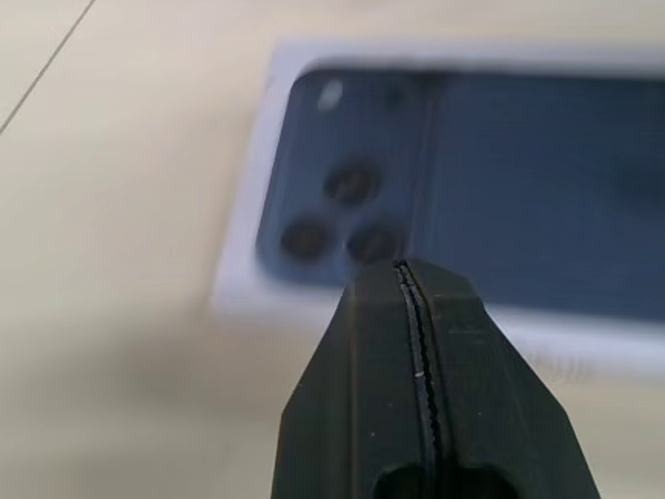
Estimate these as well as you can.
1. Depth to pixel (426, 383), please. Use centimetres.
6.5cm from the camera.
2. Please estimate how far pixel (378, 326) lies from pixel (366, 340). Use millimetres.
Close to 3mm.
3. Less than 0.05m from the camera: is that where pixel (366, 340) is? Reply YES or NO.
NO
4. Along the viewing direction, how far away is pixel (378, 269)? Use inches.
Pixel (378, 269) sits about 3.4in away.
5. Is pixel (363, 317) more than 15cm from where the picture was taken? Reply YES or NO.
NO
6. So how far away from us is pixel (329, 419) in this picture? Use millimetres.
Looks like 63mm.
